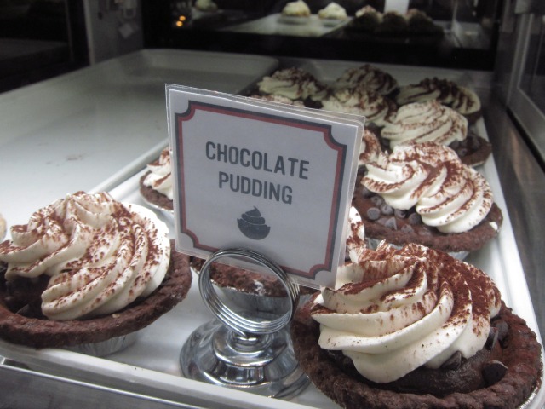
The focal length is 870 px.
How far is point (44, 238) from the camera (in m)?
0.438
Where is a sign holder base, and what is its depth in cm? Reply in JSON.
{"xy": [244, 340], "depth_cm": 42.8}
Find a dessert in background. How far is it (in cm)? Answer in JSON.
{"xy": [426, 200], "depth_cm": 54.1}
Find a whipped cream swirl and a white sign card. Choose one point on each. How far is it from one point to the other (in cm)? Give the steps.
Whipped cream swirl: at (406, 311), depth ≈ 38.3 cm
White sign card: at (261, 181), depth ≈ 36.7 cm
Offset in the image plane ≈ 8.5 cm
Depth offset = 38.3 − 36.7 = 1.6 cm
Total distance = √(offset in the image plane² + depth offset²) = √(8.5² + 1.6²) = 8.6 cm
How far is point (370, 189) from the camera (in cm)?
56.1
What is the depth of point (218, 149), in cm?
37.0
